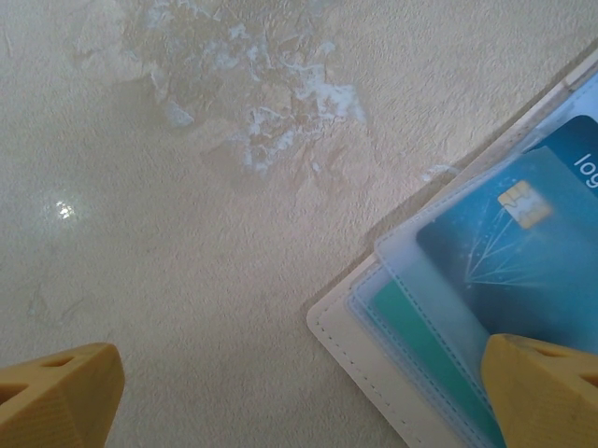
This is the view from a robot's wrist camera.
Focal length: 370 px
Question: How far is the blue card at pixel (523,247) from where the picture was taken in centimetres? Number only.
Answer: 9.5

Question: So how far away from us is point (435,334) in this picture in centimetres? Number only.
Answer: 9.9

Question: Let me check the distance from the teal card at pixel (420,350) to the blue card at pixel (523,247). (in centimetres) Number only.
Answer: 3.9

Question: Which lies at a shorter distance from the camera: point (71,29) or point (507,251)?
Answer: point (507,251)

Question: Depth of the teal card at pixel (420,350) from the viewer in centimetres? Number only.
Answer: 10.1

